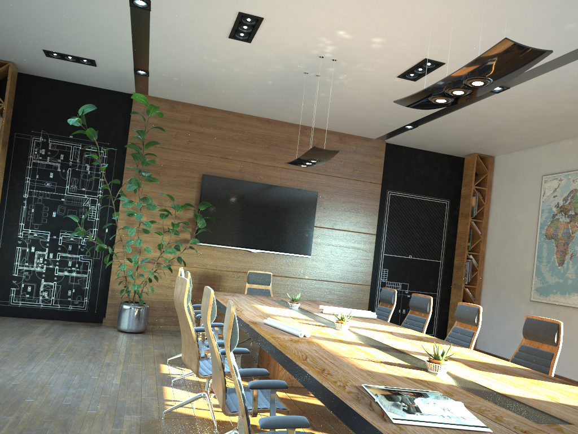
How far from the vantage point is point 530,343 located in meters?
4.24

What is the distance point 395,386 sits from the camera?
2493 millimetres

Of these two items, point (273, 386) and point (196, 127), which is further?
point (196, 127)

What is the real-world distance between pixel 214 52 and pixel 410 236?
519 cm

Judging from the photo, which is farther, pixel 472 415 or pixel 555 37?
pixel 555 37

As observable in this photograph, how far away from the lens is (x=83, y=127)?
7875 millimetres

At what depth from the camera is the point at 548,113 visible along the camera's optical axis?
22.3 ft

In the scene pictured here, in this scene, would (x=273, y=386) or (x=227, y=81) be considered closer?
(x=273, y=386)

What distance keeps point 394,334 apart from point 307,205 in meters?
4.52

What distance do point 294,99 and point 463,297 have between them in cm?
501

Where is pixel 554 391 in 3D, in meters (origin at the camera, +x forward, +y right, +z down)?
(2.82, 1.50, 0.85)

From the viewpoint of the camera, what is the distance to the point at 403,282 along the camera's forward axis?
9.42 meters

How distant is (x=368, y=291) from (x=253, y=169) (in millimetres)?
3020

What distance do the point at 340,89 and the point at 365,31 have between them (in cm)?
175

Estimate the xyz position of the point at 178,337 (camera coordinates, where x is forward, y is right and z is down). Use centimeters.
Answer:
(754, -166, 146)

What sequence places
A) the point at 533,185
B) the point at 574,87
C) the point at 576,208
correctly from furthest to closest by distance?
the point at 533,185
the point at 576,208
the point at 574,87

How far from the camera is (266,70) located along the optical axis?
6.39m

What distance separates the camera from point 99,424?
3.67 metres

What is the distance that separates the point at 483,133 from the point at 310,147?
2.86m

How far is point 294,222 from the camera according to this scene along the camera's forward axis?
866cm

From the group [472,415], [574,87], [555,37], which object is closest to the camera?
[472,415]

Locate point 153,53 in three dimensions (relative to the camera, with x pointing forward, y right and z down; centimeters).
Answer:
(626, -169, -233)

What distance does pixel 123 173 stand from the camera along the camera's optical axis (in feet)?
26.4
